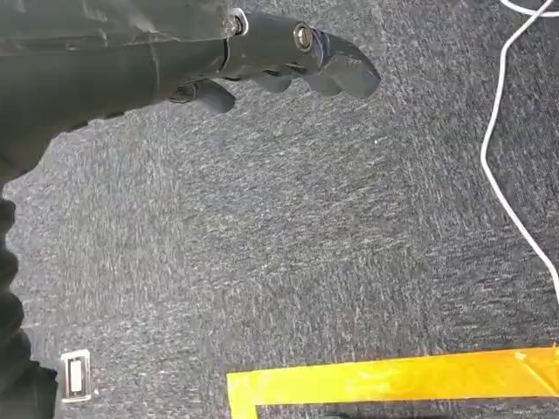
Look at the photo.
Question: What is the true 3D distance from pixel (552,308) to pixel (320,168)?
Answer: ~17.7in

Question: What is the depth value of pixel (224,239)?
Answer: Approximately 34.7in.

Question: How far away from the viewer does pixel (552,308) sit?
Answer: Roughly 19.9in.

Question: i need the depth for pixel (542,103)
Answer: Roughly 21.8in.

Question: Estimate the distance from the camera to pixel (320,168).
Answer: I'd estimate 29.9in.

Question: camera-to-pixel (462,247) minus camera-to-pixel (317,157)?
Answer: That's about -7.2in.

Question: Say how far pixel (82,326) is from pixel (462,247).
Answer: I get 43.5in.

